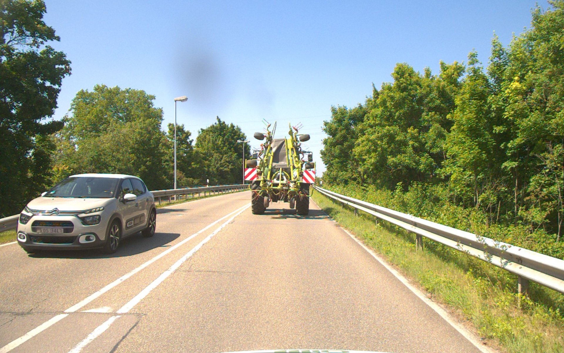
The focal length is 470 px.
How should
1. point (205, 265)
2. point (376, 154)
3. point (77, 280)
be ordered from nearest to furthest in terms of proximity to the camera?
point (77, 280) < point (205, 265) < point (376, 154)

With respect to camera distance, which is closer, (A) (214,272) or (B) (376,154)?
(A) (214,272)

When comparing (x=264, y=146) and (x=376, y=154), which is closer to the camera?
(x=264, y=146)

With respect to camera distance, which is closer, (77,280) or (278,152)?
(77,280)

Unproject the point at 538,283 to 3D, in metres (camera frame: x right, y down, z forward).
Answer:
(2.86, 1.19, 5.38)

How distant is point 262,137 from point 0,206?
37.6ft

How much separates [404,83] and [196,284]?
22511 mm

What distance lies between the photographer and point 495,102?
18633mm

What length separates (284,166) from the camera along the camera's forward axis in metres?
16.4

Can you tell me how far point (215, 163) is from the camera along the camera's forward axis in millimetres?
71008

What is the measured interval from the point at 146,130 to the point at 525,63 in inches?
1177

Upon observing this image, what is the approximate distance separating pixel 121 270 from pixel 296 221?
8753 millimetres

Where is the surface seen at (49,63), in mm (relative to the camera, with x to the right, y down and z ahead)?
(-9043, -3970, 18063)

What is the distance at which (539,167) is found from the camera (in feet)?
61.2

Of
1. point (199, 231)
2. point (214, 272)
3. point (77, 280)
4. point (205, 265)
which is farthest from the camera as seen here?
point (199, 231)

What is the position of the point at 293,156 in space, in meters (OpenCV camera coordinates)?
(0.23, -0.61, 17.22)

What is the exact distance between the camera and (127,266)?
7829mm

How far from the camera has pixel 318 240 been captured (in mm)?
11199

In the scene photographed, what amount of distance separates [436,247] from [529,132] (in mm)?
7967

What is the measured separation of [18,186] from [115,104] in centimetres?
6107

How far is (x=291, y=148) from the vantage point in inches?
743

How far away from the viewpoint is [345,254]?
9206mm

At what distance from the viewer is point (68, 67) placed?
66.8ft
